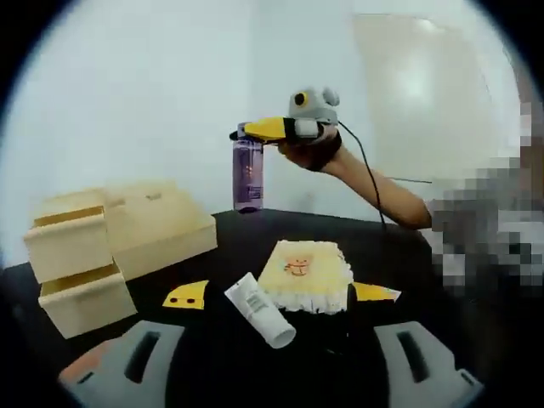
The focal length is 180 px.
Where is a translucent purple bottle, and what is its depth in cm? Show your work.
Pixel: (247, 174)
Edges: (232, 168), (263, 167)
Apparent size = √((263 − 232)² + (168 − 167)²) = 31 px
Real size ≈ 3.7 cm
Depth = focal length × real size / apparent size = 180 × 3.7 / 31 = 21.5 cm
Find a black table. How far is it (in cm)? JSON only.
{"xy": [229, 251], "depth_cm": 34.1}
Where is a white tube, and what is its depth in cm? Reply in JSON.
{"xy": [259, 311], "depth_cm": 15.0}
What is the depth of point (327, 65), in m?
0.500
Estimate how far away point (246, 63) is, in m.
0.642
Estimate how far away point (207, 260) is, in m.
0.296
